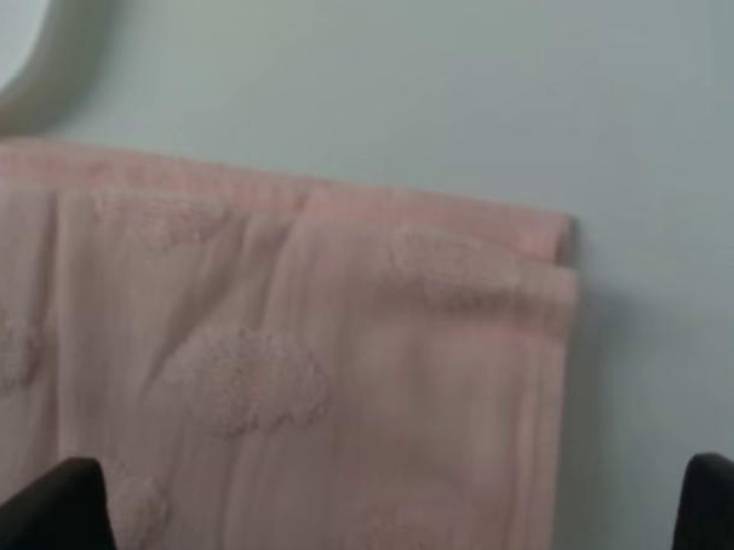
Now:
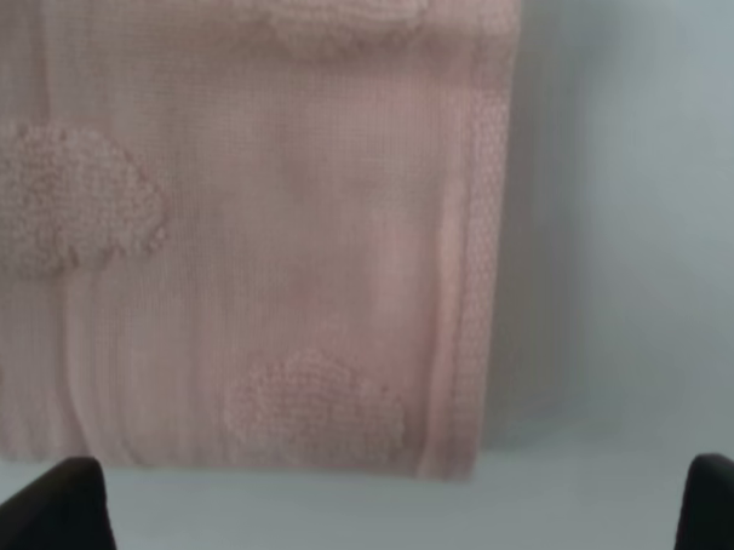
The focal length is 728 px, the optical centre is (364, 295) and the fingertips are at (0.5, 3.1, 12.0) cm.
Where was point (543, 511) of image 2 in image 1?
out of view
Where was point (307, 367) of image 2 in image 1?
[413, 522]
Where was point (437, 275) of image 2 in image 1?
[516, 459]
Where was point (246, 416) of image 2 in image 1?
out of view
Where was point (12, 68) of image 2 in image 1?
[245, 293]
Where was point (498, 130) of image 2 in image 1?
[559, 364]
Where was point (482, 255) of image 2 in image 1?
[547, 445]
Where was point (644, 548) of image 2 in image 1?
out of view
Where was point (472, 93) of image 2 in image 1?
[544, 339]
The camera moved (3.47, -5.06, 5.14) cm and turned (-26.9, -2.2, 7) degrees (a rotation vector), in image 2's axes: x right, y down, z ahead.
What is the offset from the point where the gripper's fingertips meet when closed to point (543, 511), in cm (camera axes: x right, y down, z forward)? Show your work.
In image 1: out of view, so can't triangulate
Depth by eye ~ 16.9 cm
Right of the camera = (x - centre x) * depth / focal length = (543 - 364) * 16.9 / 728 = 4.2 cm
Down from the camera = (y - centre y) * depth / focal length = (511 - 295) * 16.9 / 728 = 5.0 cm
Offset = (right, down, depth) - fingertips = (4.2, 5.0, 16.9) - (0.5, 3.1, 12.0) = (3.7, 1.9, 4.9) cm
Would the fingertips close on that exact spot? no
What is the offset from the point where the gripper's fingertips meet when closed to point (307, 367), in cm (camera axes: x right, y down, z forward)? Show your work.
In image 1: (413, 522)
Lens distortion: small
Without the rotation = (413, 522) rotated by (26.9, 2.2, -7) degrees = (445, 164)
Parallax in y = 164 - 367 = -203 px
Pixels from centre = 164 - 295 = -131 px
Depth = (focal length * move down - pixels from centre * move ahead) / parallax = (728 * (-5.06) - (-131) * 5.14) / (-203) = (-3683.68 - (-673.34)) / (-203) = -3010.34 / (-203) = 14.8 cm
Right of the camera = (x - centre x) * depth / focal length = (307 - 364) * 14.8 / 728 = -1.2 cm
Down from the camera = (y - centre y) * depth / focal length = (367 - 295) * 14.8 / 728 = 1.5 cm
Offset = (right, down, depth) - fingertips = (-1.2, 1.5, 14.8) - (0.5, 3.1, 12.0) = (-1.7, -1.6, 2.8) cm
Would the fingertips close on that exact spot? no
